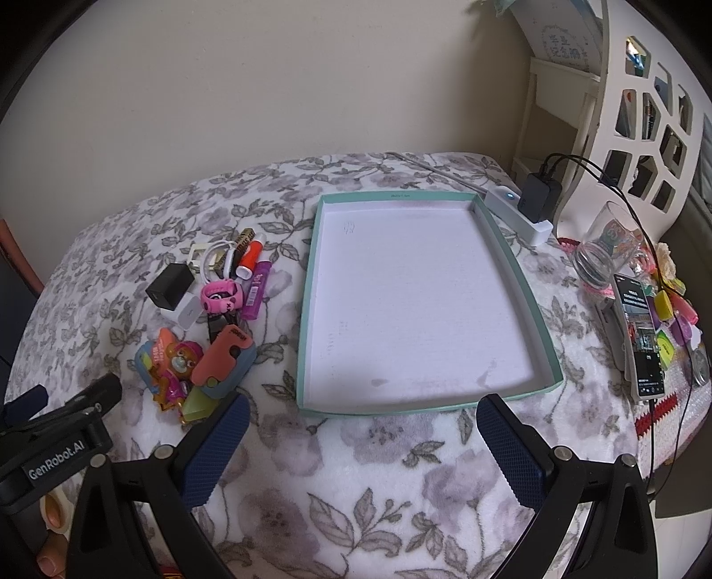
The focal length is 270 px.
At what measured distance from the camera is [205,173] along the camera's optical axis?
510 mm

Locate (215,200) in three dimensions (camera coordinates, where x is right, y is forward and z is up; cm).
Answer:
(-27.8, 43.8, 21.6)

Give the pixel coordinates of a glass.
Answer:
[609, 249]

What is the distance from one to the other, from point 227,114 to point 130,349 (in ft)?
1.609

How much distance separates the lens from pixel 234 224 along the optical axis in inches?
15.01

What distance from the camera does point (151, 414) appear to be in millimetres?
214

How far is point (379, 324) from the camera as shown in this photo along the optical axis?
0.264 m

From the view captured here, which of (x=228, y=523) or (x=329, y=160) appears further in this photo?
(x=329, y=160)

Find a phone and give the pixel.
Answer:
[643,338]

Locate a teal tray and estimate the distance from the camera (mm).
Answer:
[307, 285], 265 mm

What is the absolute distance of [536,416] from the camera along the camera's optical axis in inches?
7.88

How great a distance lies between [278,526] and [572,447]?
0.876 ft

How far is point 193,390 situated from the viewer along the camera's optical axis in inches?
8.30

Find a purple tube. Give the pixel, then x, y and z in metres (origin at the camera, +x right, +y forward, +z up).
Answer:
(256, 289), at (-0.116, 0.289, 0.027)

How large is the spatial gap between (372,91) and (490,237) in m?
0.378

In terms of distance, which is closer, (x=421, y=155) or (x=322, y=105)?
(x=322, y=105)

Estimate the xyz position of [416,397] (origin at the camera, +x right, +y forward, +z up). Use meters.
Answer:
(0.046, 0.221, -0.070)

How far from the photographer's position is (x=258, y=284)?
0.961 ft

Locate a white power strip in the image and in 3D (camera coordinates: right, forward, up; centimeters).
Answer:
(512,210), at (21.8, 33.2, 14.9)

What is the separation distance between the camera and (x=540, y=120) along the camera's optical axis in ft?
1.333

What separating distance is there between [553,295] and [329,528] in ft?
1.114

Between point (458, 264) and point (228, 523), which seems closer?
point (228, 523)
